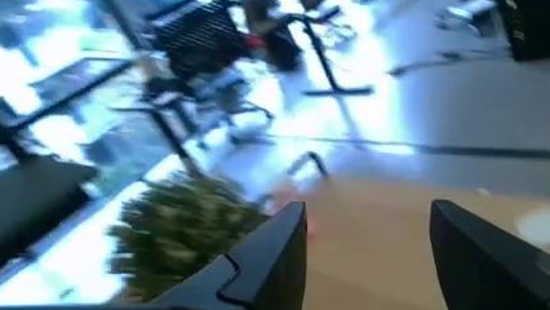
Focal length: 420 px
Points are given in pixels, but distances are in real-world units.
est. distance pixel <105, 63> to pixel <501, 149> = 309.5 cm
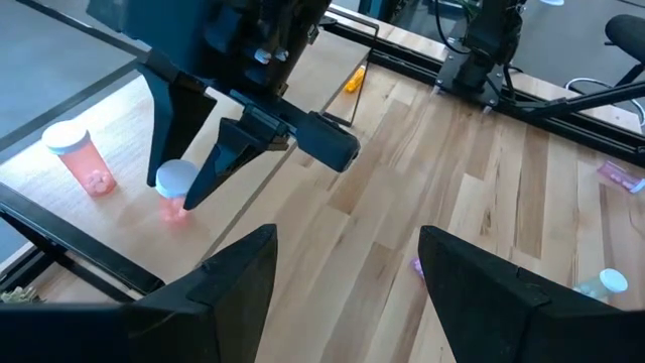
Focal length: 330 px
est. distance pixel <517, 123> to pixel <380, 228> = 39.6 cm
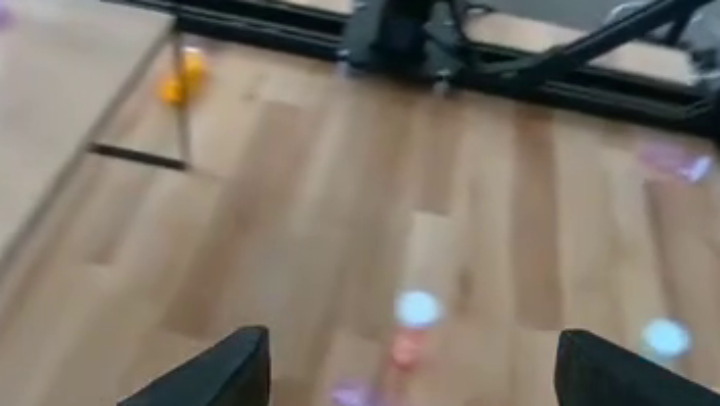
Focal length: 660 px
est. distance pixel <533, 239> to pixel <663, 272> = 11.7 cm
